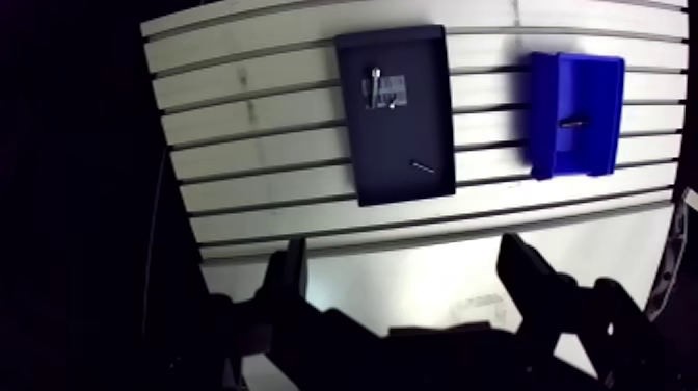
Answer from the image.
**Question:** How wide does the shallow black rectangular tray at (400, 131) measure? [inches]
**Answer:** Close to 5.0 inches.

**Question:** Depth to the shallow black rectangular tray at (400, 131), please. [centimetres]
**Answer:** 48.1 centimetres.

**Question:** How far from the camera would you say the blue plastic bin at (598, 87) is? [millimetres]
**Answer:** Depth: 419 millimetres.

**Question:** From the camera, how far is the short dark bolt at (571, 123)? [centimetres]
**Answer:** I'd say 46.0 centimetres.

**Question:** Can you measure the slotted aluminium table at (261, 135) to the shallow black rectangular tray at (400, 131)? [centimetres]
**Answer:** Around 17.4 centimetres.

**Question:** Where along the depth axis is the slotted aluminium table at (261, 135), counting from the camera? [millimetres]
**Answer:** Close to 496 millimetres.

